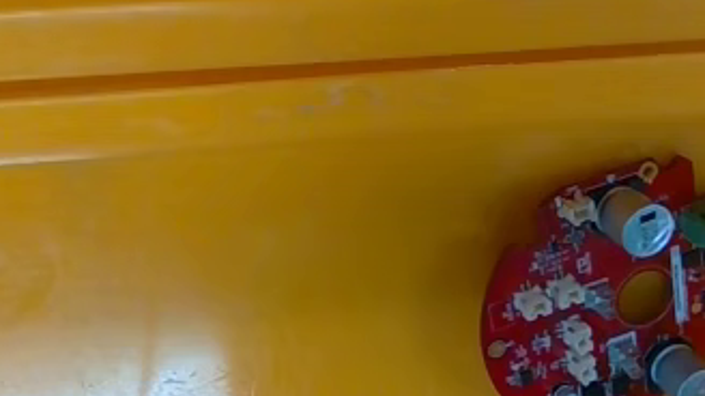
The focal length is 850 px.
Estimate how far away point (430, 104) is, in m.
0.18
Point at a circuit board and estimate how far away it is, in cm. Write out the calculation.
Location: (553, 323)
Edge pixels: (493, 381), (692, 245)
Size in pixels = sqrt((692 - 493)**2 + (381 - 245)**2) = 241 px
Real size ~ 7.4 cm
Distance from the camera = focal length * real size / size in pixels = 850 * 7.4 / 241 = 26.1 cm
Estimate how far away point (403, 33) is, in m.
0.17
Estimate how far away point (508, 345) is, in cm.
25.5
